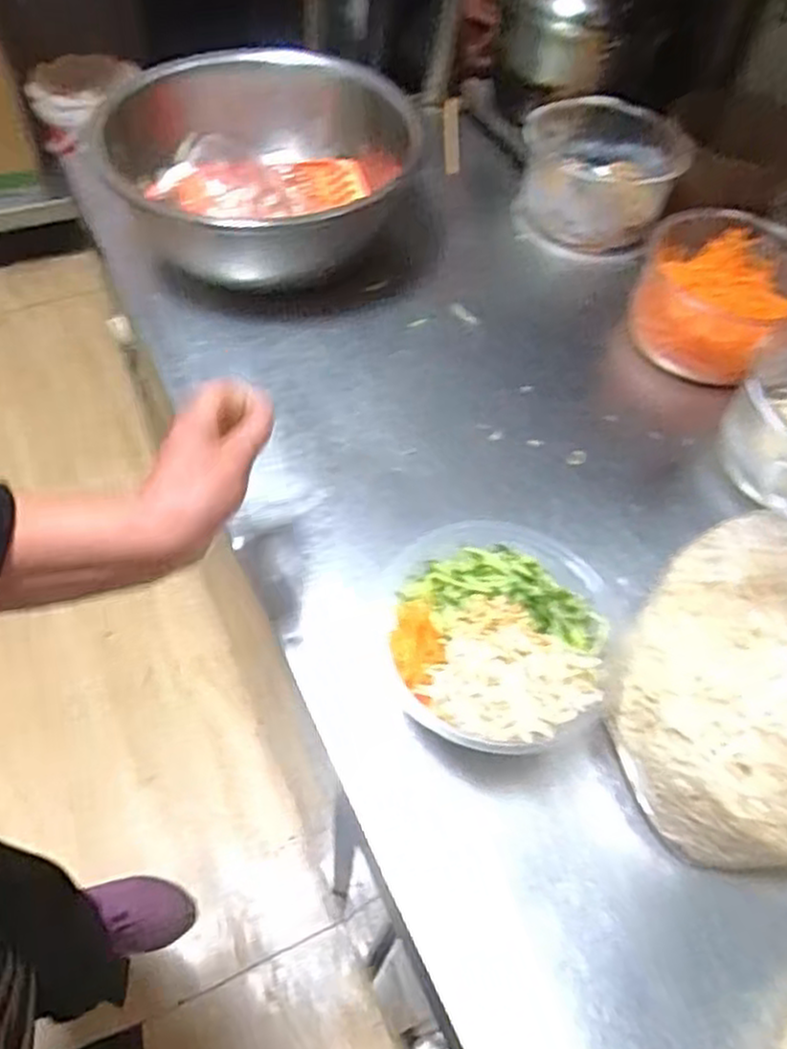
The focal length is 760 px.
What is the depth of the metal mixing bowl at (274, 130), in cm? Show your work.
Endpoints: (88, 152), (420, 152)
Real size: about 35.6 cm
Size in pixels = 420 - 88 = 332 px
Depth = focal length * real size / size in pixels = 760 * 35.6 / 332 = 81.5 cm
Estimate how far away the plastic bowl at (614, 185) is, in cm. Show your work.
Endpoints: (524, 158), (693, 158)
Real size: about 20.1 cm
Size in pixels = 693 - 524 = 169 px
Depth = focal length * real size / size in pixels = 760 * 20.1 / 169 = 90.4 cm
